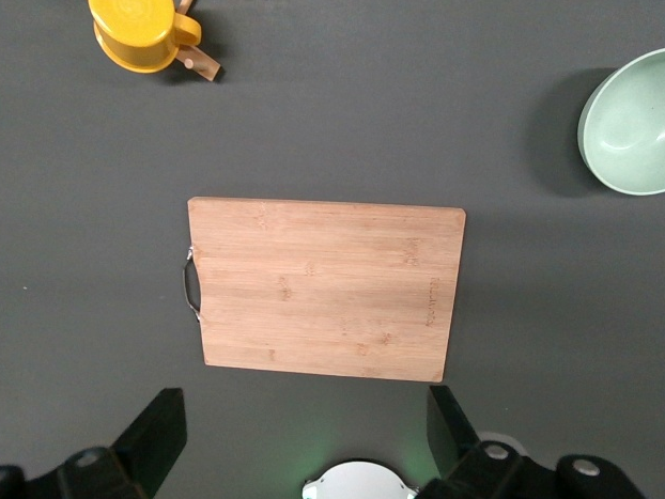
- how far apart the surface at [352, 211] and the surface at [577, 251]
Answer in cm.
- 27.5 cm
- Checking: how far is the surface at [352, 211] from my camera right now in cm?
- 48.9 cm
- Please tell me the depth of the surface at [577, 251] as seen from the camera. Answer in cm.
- 49.3 cm
